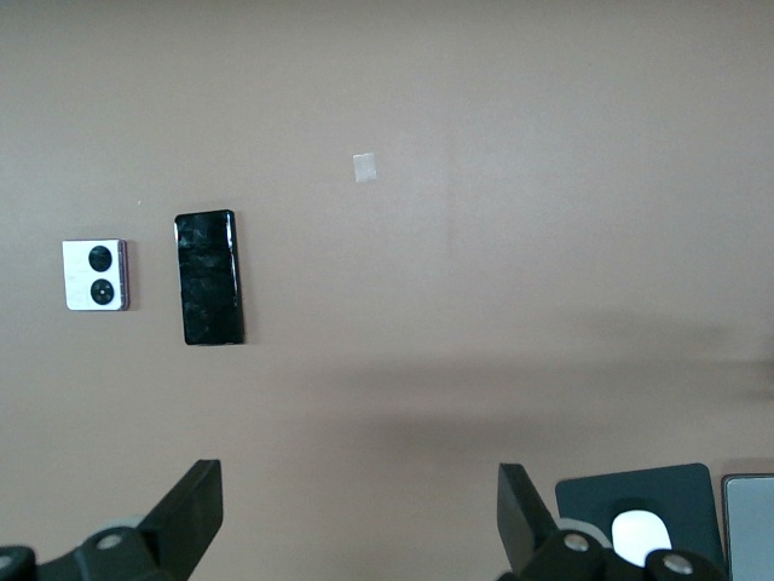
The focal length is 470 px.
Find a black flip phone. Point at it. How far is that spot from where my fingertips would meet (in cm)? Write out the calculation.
Where the fingertips would meet: at (361, 473), depth ≈ 16.4 cm
Black flip phone: at (208, 259), depth ≈ 55.2 cm
Forward = object depth - fingertip depth = 55.2 - 16.4 = 38.8 cm
Right of the fingertips ≈ -20.5 cm
Down from the fingertips ≈ -10.5 cm
Distance = √(forward² + right² + down²) = √(38.8² + (-20.5)² + (-10.5)²) = 45.1 cm
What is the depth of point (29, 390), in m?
0.61
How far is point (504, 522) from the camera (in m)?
0.14
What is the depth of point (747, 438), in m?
0.49
